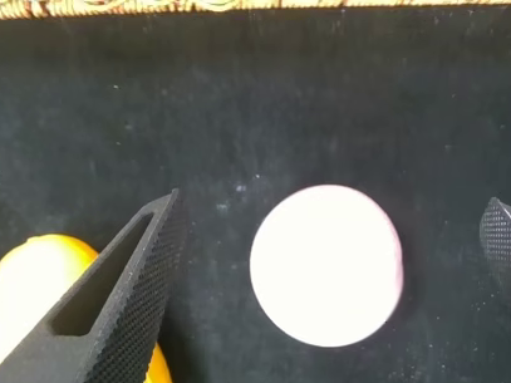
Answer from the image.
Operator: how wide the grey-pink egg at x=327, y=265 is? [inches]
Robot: I'd put it at 2.4 in.
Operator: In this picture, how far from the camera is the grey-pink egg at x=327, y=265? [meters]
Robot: 0.159 m.
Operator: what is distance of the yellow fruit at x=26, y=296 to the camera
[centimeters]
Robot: The depth is 15.6 cm.
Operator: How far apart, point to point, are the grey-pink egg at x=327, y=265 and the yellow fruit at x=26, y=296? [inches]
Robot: Straight line: 4.6 in.
